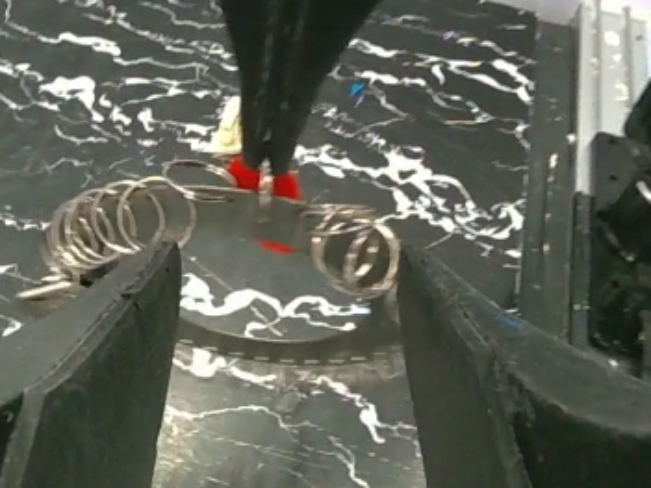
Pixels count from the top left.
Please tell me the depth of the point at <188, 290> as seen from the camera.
45.2 cm

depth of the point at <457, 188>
54.0 cm

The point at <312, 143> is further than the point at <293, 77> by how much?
37.7 cm

